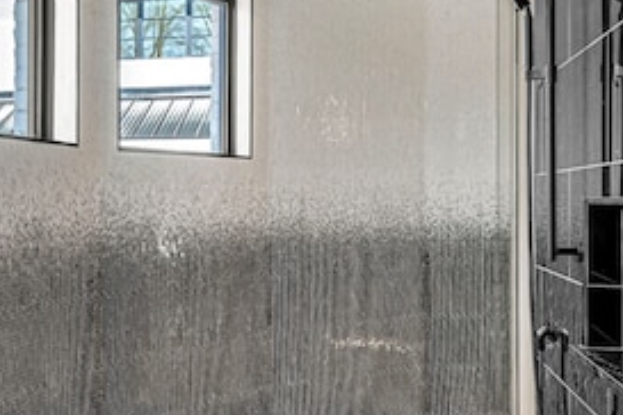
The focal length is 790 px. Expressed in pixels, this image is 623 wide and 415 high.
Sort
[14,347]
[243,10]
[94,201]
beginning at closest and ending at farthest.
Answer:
[14,347] → [94,201] → [243,10]

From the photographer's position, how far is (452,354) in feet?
12.9

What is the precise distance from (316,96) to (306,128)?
0.16 m

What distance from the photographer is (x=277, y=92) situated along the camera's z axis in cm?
368

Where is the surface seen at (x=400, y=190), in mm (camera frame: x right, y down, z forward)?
(436, -87, 3953)

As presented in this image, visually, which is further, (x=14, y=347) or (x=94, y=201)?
(x=94, y=201)

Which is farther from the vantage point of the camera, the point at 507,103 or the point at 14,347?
the point at 507,103

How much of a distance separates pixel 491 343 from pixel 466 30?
1.55m

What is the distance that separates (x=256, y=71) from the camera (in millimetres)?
3599

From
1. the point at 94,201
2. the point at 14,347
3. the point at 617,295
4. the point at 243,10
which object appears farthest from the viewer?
the point at 243,10

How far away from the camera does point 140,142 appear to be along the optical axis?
321 centimetres

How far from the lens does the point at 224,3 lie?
3542 millimetres

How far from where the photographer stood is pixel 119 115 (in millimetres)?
3016

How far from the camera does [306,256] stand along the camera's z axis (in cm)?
374

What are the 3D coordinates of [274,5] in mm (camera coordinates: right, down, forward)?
(-175, -942, 3645)

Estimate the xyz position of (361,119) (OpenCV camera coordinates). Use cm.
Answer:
(24, -44, 390)

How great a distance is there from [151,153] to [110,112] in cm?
25

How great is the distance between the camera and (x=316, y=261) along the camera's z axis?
3762 mm

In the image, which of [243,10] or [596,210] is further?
[243,10]

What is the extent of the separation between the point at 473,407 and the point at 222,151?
1.76m

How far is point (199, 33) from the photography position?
3445mm

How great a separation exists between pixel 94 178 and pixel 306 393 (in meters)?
1.52

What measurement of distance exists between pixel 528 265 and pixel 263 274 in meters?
1.15
